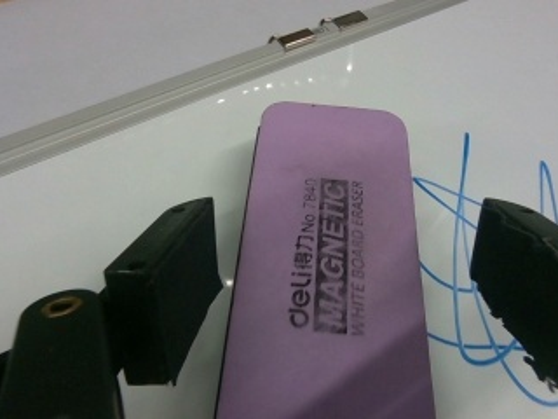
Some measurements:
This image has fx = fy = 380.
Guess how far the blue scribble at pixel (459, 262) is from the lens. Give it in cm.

13.3 cm.

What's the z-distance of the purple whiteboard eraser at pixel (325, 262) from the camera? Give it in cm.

10.3 cm.

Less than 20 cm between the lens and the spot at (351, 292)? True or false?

True.

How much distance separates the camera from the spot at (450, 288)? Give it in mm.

129 mm.

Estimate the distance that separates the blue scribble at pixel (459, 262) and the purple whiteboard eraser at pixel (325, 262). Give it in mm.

62 mm.

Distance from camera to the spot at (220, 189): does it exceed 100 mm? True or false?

True.

